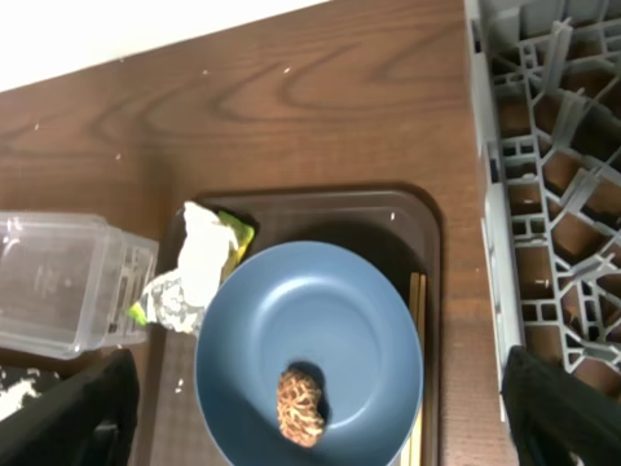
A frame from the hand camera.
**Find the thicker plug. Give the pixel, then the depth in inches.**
not in the image

**Do you have the plate in sight? Answer yes or no.**
yes

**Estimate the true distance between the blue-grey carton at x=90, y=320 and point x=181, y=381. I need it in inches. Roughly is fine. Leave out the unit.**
no blue-grey carton visible

